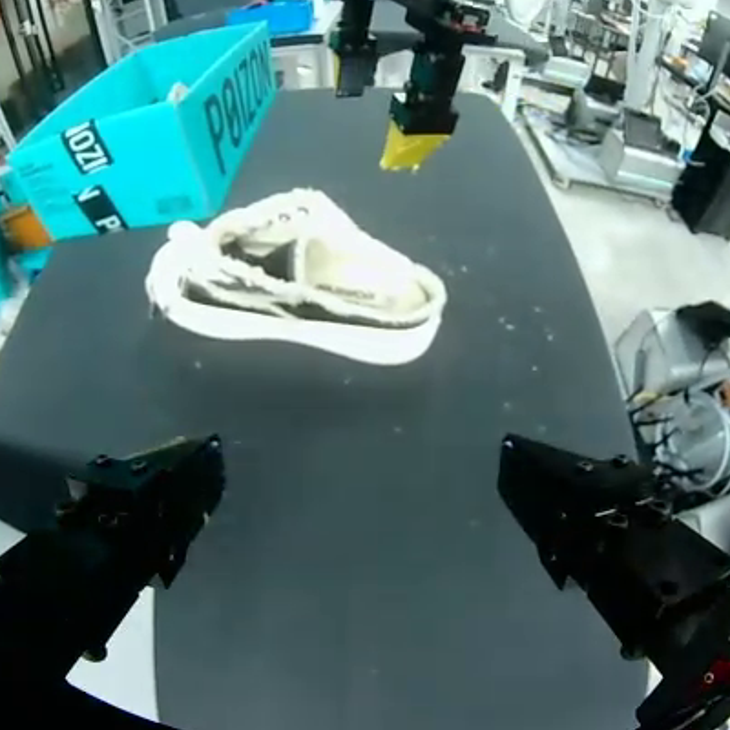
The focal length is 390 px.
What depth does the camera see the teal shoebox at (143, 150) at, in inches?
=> 13.2
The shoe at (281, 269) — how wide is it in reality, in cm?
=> 11.5
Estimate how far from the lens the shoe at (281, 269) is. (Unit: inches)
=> 12.0
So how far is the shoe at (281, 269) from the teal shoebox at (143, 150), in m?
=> 0.219
